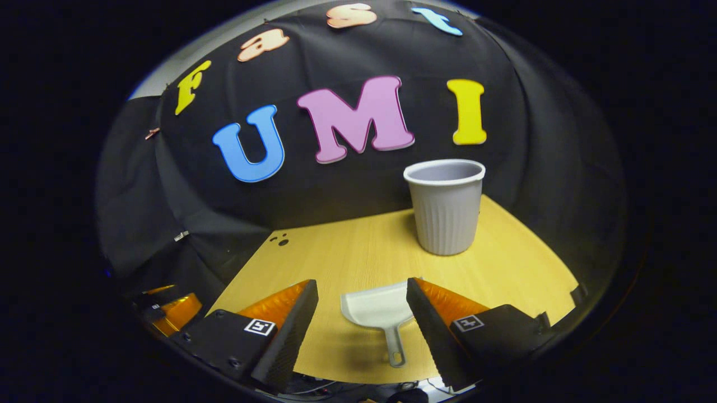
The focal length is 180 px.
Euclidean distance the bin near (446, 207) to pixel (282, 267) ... 53.4 centimeters
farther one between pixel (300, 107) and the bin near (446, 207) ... pixel (300, 107)
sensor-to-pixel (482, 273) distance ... 35.3 centimeters
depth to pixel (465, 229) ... 38.1 centimeters
